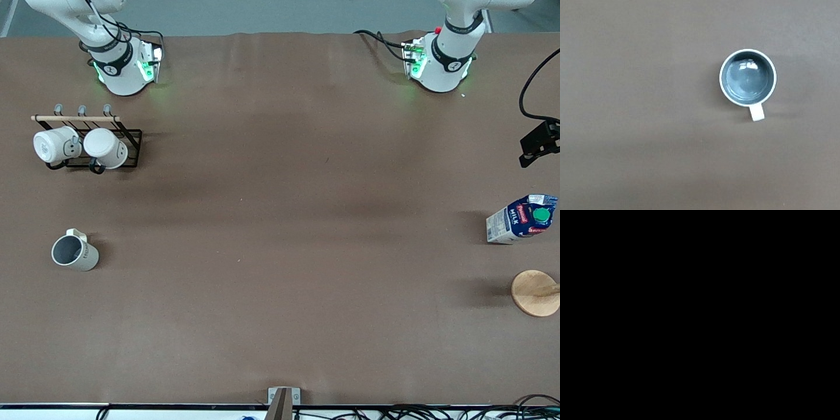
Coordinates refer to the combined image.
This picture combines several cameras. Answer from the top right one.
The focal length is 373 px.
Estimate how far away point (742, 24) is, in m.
0.617
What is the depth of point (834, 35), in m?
0.620
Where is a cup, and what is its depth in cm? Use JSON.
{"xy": [748, 78], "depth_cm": 59.9}
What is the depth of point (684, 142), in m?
0.641
